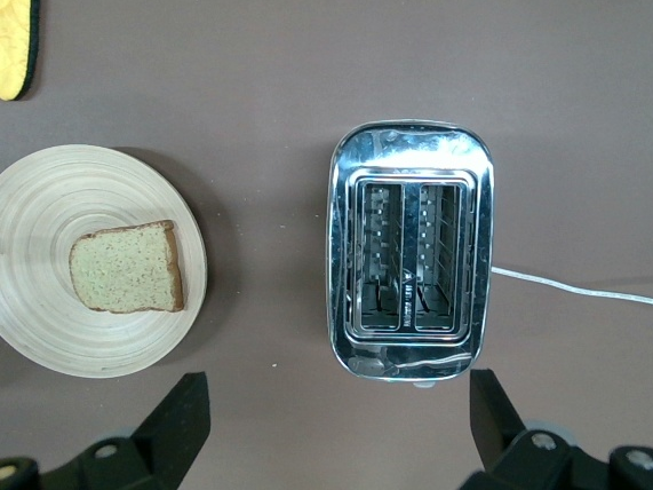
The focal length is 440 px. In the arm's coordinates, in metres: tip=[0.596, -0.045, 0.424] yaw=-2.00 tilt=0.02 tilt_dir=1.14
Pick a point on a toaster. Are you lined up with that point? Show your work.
Toaster: pixel (411, 250)
Where the gripper would land: (359, 249)
Offset right in the picture ≈ 0.048 m
Offset up in the picture ≈ -0.001 m
Picture right, in the arm's axes = (cos(yaw), sin(yaw)) = (cos(-2.00), sin(-2.00)) = (-0.416, -0.909)
Picture up, in the arm's axes = (-sin(yaw), cos(yaw)) = (0.909, -0.416)
Move = offset right × picture right + offset up × picture up = 0.048 × (-0.416, -0.909) + (-0.001) × (0.909, -0.416) = (-0.021, -0.043) m
Target = tip + move = (0.596, -0.045) + (-0.021, -0.043) = (0.575, -0.088) m
Distance to move = √((-0.021)² + (-0.043)²) = 0.048 m
Lined up (within 0.02 m)? 0.048 ≥ 0.02, so no
